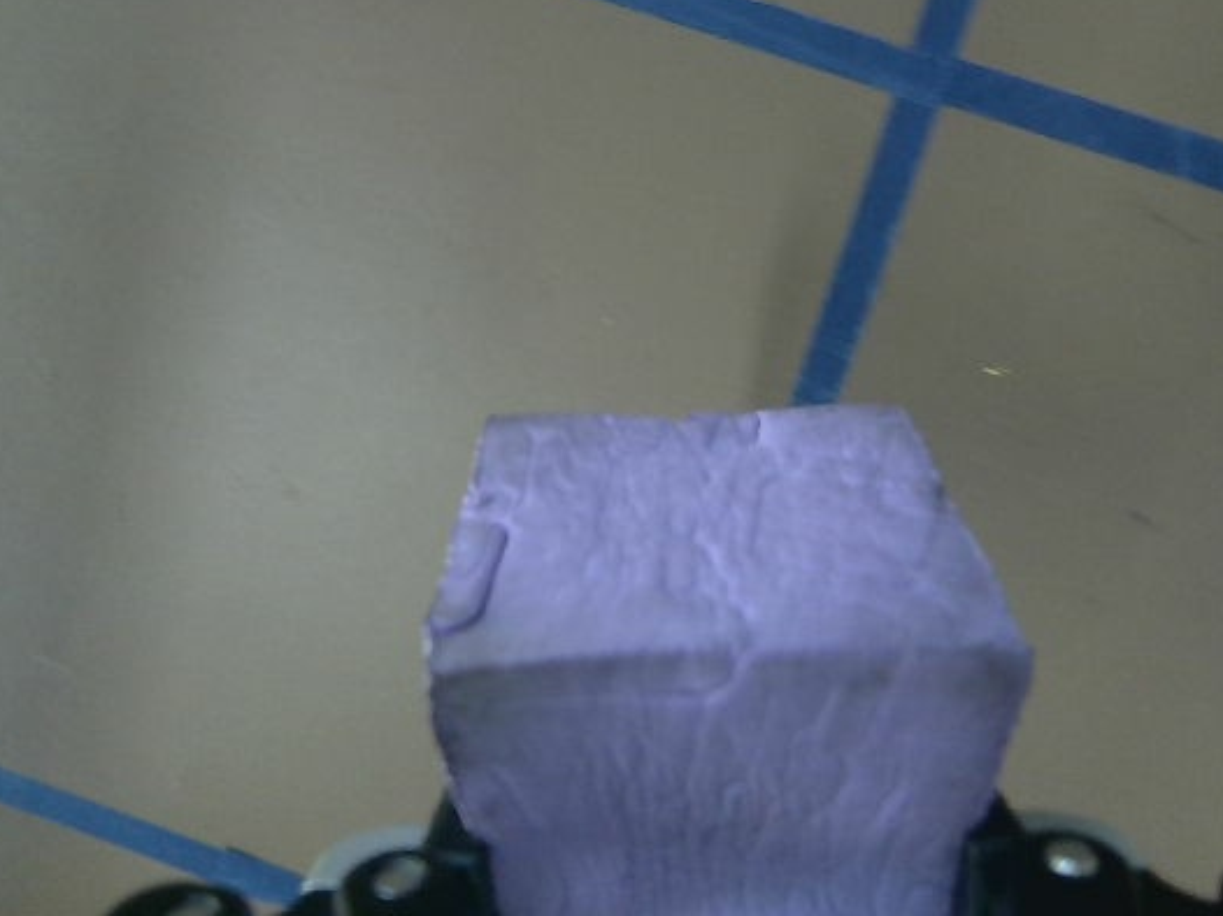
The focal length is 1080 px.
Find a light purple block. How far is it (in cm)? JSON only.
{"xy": [721, 663], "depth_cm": 11.7}
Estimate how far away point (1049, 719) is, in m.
0.246
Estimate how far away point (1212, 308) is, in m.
0.227
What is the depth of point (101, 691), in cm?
27.2
